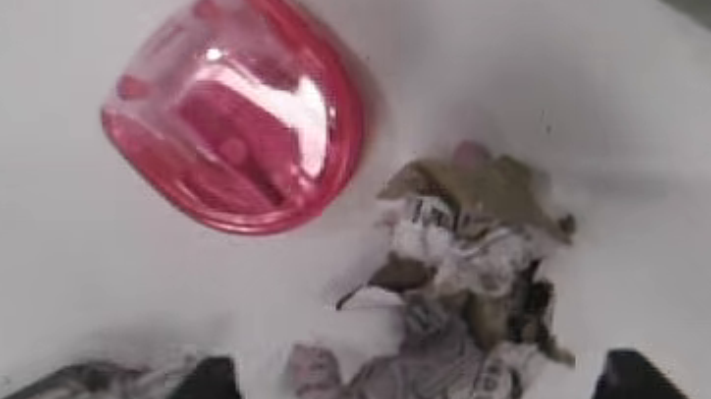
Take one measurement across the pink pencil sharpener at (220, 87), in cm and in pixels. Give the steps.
Physical size ≈ 4.1 cm
Edges: (159, 27), (333, 200)
Size in the image = √((333 - 159)² + (200 - 27)²) = 245 px
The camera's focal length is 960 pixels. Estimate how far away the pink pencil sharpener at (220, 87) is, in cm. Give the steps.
Distance from the camera = focal length × physical size / size in the image = 960 × 4.1 / 245 = 16.1 cm
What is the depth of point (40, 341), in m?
0.18
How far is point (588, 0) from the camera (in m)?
0.17
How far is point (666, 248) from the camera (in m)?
0.17
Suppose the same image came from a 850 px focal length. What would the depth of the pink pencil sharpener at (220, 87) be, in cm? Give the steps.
Distance from the camera = focal length × physical size / size in the image = 850 × 4.1 / 245 = 14.2 cm
